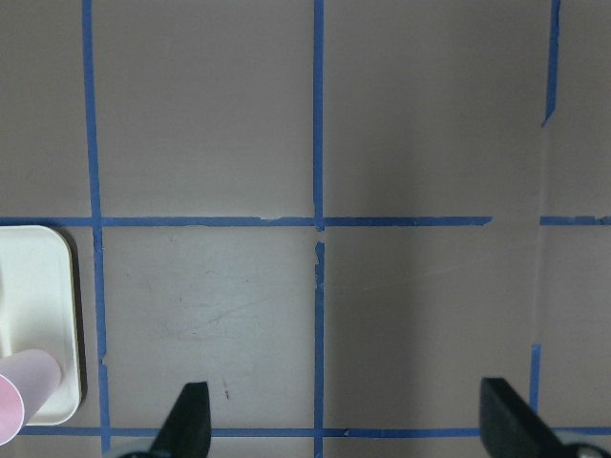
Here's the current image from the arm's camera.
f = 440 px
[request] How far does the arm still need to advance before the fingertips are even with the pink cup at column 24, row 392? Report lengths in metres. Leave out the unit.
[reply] 0.241
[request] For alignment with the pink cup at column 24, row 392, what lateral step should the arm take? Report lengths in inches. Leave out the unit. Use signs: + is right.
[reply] -11.1
